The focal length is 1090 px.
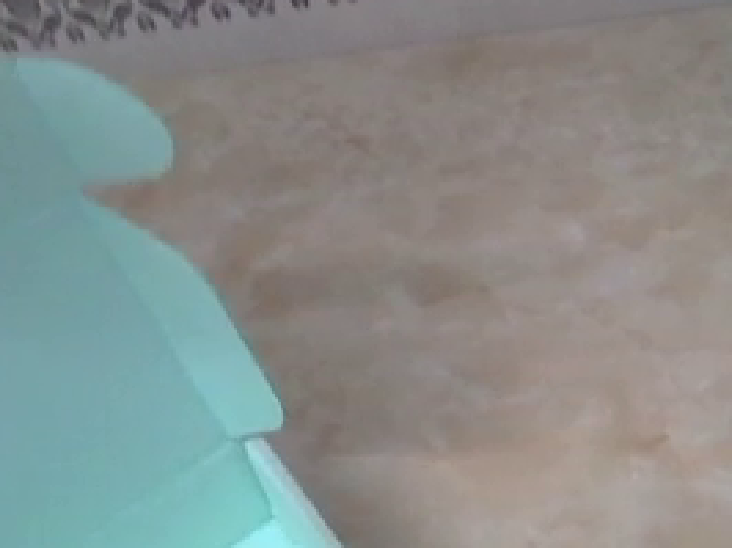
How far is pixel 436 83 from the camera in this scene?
656mm

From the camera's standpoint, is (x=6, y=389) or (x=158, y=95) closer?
(x=6, y=389)

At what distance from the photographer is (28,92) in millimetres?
282

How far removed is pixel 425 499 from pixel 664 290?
0.134 m

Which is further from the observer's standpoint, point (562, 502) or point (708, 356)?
point (708, 356)

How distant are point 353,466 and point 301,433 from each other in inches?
1.36

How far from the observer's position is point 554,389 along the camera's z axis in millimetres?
414

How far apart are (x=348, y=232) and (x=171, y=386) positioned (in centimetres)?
22.7

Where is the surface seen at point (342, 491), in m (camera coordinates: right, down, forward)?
(-0.008, 0.082, 0.412)

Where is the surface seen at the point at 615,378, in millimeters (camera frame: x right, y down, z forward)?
(96, 40, 408)

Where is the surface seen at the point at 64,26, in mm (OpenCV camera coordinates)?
(-204, -169, 802)

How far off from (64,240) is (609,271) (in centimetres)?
24.0

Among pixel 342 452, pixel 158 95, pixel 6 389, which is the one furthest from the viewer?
pixel 158 95

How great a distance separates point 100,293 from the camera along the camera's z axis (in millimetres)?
317

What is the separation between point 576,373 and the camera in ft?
1.368

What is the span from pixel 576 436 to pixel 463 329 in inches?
3.46

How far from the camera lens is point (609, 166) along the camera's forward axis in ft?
1.718

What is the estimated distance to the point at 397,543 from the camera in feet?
1.252

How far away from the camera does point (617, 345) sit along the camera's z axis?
42.1 centimetres

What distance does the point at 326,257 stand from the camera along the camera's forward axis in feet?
1.792

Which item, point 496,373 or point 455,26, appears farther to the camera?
point 455,26

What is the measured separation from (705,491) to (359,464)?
5.37 inches

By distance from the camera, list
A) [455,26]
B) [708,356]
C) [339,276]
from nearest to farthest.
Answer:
[708,356]
[339,276]
[455,26]
